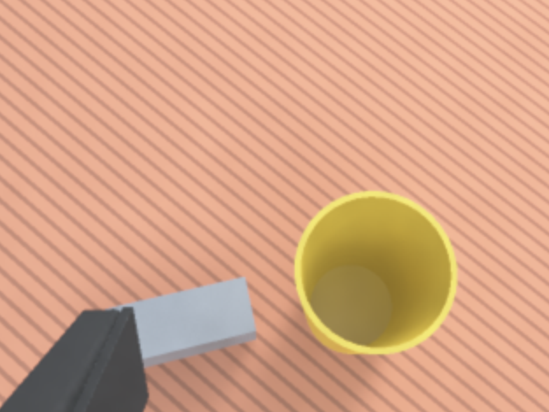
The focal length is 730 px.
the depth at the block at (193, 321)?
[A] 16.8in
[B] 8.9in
[A]
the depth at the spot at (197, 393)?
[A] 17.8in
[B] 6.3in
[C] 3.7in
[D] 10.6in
[A]
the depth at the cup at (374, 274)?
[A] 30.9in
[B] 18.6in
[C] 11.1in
[B]
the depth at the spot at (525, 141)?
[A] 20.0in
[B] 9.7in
[A]
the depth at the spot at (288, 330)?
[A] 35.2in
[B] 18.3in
[B]
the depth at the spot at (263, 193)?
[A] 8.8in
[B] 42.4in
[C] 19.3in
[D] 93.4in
[C]
